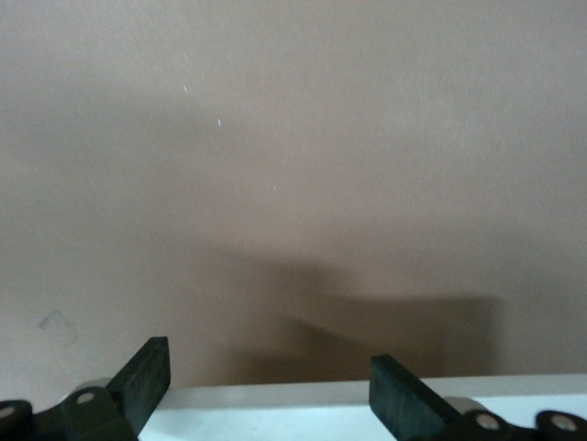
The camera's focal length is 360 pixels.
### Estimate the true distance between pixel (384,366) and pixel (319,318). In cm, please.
9

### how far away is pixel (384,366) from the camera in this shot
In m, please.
0.14

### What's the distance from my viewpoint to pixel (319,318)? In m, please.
0.23

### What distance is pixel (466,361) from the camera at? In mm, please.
234

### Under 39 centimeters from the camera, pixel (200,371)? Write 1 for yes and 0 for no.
1

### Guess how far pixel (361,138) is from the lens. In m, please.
0.20

